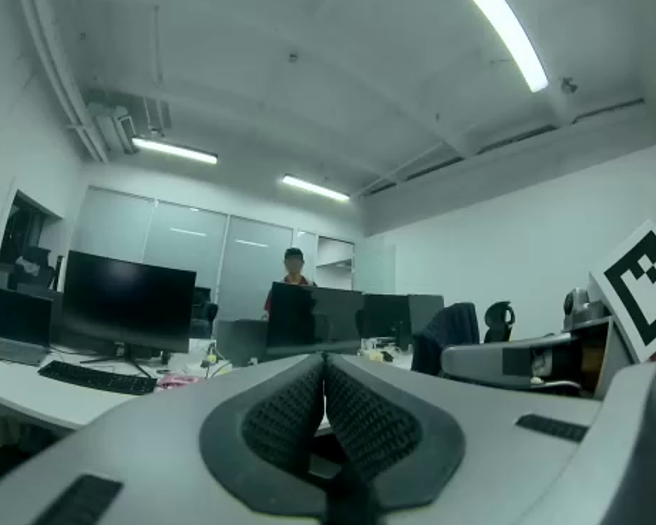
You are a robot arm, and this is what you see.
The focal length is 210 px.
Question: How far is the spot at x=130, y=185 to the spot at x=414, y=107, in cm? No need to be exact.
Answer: About 471 cm

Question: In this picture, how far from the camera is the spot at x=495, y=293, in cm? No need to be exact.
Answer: About 274 cm

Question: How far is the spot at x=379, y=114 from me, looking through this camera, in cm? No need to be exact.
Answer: About 287 cm

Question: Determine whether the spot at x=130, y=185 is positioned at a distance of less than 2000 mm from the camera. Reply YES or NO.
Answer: NO

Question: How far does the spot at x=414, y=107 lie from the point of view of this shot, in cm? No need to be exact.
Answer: About 245 cm

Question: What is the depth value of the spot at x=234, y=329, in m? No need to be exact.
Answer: About 1.10 m

